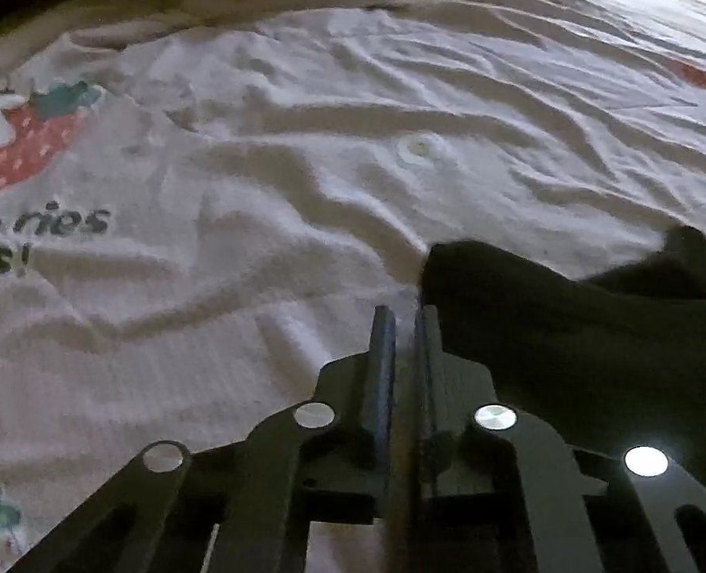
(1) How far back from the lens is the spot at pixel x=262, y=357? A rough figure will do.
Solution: 18 centimeters
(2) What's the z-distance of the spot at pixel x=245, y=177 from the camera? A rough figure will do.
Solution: 24 centimeters
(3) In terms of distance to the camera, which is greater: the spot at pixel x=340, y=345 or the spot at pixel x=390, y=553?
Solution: The spot at pixel x=340, y=345
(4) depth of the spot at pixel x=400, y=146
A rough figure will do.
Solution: 27 centimeters
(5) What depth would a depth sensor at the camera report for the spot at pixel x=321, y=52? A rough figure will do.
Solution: 32 centimeters
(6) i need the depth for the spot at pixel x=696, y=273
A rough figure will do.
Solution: 20 centimeters
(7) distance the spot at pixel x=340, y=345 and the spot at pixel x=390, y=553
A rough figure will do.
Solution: 8 centimeters
